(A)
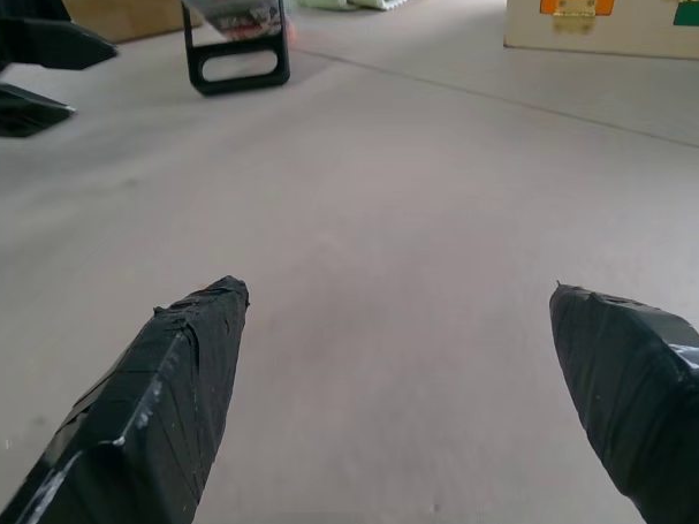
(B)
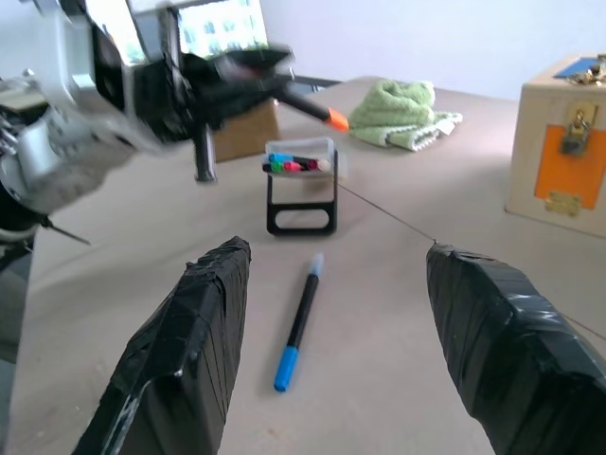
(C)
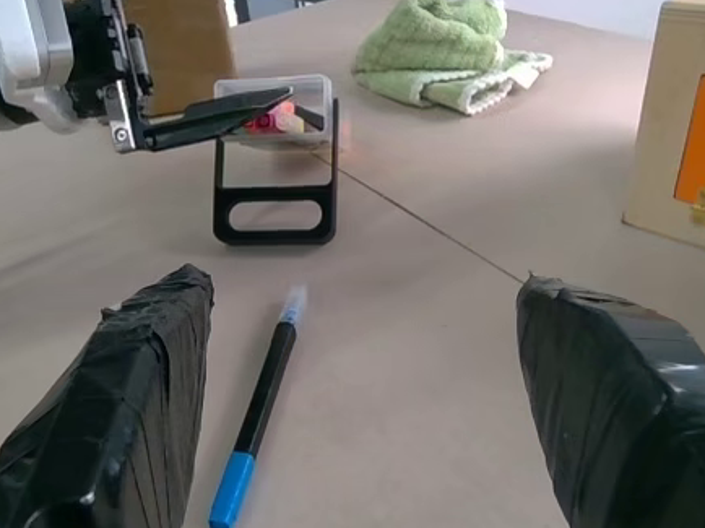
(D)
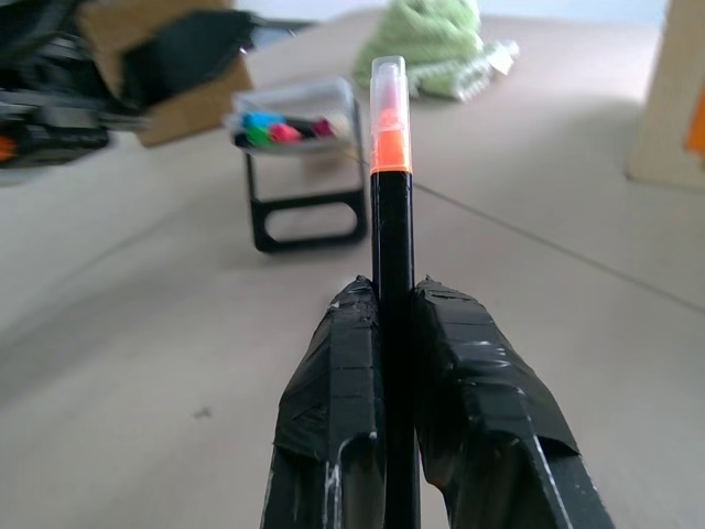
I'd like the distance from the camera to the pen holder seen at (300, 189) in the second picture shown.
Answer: ~51.5cm
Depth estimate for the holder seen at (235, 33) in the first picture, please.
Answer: ~37.2cm
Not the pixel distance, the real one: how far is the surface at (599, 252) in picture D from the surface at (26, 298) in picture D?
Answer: ~38.2cm
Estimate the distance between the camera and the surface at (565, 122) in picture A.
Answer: ~24.8cm
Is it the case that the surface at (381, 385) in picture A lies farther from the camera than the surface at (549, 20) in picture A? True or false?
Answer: False
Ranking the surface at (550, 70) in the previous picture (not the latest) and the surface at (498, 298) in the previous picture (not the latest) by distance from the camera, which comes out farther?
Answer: The surface at (550, 70) in the previous picture (not the latest)
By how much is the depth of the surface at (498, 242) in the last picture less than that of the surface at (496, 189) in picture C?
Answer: 17.6cm
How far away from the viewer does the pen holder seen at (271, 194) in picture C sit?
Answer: ~38.5cm
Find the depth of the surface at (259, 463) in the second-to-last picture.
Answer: ~27.4cm
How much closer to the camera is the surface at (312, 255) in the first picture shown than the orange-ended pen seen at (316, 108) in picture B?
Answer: 12.8cm
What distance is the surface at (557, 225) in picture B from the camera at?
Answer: ~35.3cm
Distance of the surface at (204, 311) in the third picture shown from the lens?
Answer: ~9.8cm
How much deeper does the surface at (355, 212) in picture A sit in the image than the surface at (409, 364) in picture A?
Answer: ~6.5cm
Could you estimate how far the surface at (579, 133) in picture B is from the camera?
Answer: ~30.1cm
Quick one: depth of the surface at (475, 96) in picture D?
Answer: ~42.5cm
